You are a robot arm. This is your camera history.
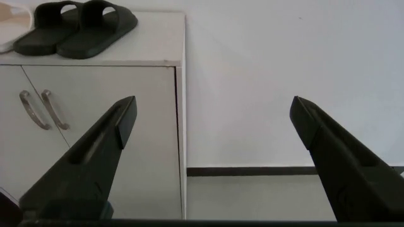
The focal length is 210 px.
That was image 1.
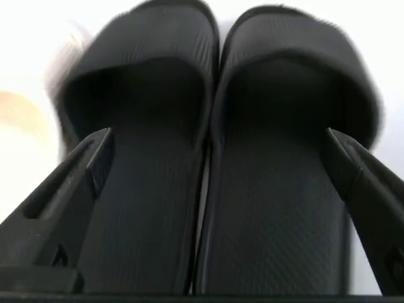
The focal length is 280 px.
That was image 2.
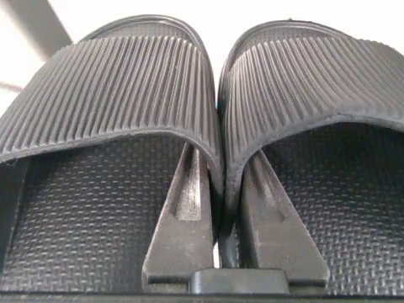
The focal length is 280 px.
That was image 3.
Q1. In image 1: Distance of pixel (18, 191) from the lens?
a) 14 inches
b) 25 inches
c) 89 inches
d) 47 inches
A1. b

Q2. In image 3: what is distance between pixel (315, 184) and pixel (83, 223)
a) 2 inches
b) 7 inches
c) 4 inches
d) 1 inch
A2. c

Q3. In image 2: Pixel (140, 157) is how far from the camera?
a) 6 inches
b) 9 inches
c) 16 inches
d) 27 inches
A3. b

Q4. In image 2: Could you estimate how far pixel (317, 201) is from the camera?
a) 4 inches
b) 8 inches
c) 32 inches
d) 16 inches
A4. b

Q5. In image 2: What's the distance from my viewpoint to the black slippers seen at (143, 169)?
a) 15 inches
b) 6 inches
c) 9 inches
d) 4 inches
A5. c

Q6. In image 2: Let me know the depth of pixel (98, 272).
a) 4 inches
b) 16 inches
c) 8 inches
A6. c

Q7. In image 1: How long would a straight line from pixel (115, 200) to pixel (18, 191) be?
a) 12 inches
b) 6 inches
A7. a

